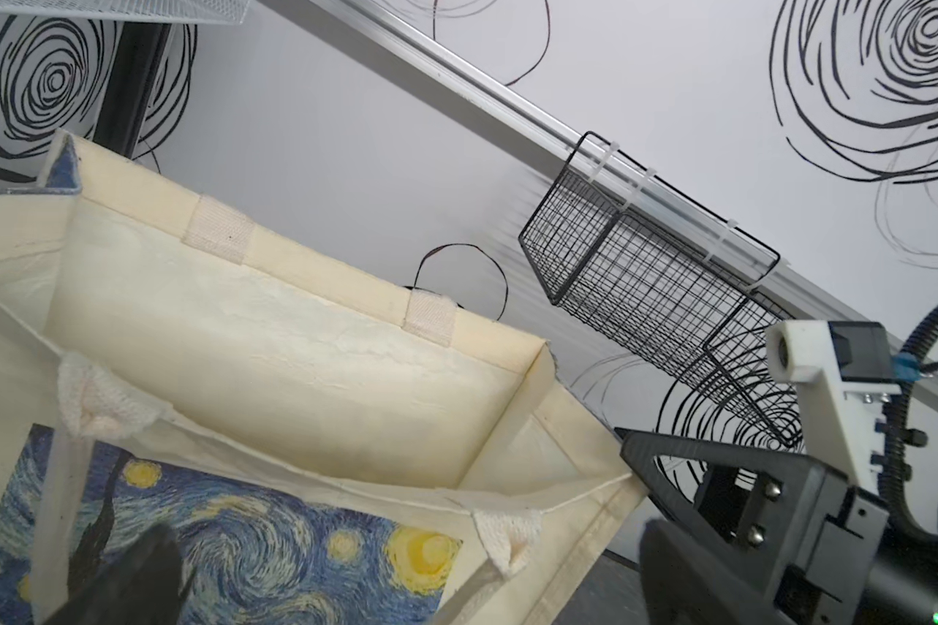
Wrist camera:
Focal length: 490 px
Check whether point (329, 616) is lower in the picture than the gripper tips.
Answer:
yes
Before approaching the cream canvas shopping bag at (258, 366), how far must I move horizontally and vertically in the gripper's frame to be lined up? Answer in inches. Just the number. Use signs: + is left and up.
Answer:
[3.9, -4.9]
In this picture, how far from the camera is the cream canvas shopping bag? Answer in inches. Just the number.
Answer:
13.0
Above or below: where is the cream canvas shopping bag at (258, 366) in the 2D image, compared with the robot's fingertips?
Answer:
above
